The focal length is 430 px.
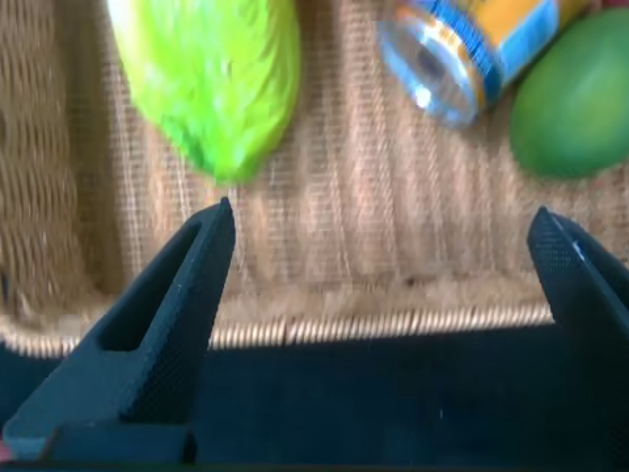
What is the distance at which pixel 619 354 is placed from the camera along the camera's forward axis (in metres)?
0.08

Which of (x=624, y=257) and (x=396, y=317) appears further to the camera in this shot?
(x=624, y=257)

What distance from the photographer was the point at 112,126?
0.25 meters

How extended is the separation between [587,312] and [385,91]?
0.18m

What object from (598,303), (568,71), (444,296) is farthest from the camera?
(444,296)

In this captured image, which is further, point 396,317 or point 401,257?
point 401,257

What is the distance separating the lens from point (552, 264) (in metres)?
0.11

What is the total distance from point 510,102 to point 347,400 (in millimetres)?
197

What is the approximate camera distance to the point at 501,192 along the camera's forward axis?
0.772 ft

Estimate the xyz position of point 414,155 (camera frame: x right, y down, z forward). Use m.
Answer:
(0.057, -0.046, 0.238)

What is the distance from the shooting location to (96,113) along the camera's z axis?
25.0 cm

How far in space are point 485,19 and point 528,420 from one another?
8.84 inches

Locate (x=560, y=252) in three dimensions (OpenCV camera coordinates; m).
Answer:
(0.065, 0.004, 0.107)

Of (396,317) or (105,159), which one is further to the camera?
(105,159)

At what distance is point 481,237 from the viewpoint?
23.7cm

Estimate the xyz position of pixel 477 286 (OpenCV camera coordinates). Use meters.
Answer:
(0.087, 0.027, 0.219)

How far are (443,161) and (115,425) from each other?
0.693ft

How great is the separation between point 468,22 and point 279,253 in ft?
0.49

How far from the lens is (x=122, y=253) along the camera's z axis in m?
0.26

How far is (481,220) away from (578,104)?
8.1 centimetres

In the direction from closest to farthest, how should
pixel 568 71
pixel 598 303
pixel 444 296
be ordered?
1. pixel 598 303
2. pixel 568 71
3. pixel 444 296

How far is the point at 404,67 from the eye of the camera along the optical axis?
0.720 feet

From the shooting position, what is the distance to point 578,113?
0.17 m
